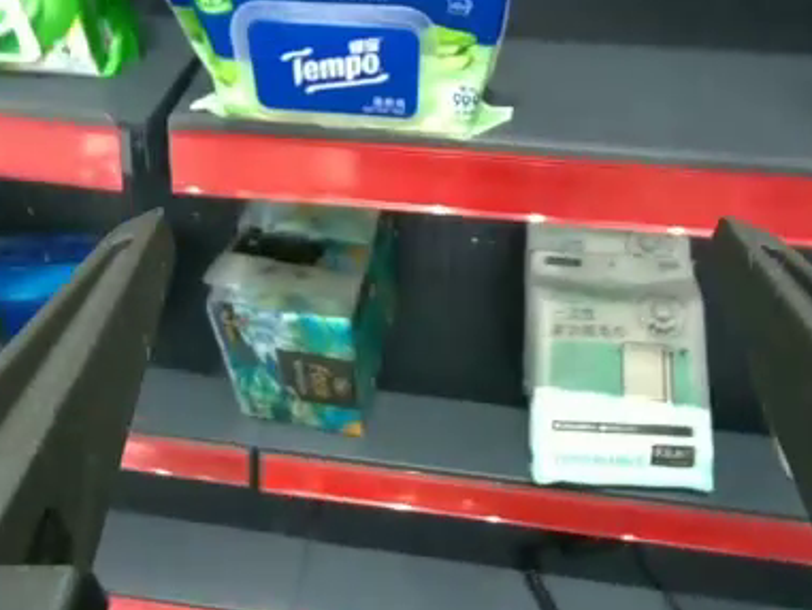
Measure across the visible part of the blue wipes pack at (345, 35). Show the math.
Physical size ≈ 17.9 cm
Edge pixels: (184, 29), (502, 42)
Size in the image = √((502 − 184)² + (42 − 29)²) = 318 px
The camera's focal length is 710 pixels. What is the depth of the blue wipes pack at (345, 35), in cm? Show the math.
Depth = focal length × physical size ÷ size in the image = 710 × 17.9 ÷ 318 = 40.0 cm
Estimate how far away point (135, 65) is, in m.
0.481
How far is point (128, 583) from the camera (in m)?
0.951
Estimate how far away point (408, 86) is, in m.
0.396
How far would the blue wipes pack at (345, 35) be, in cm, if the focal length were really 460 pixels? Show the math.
Depth = focal length × physical size ÷ size in the image = 460 × 17.9 ÷ 318 = 25.9 cm
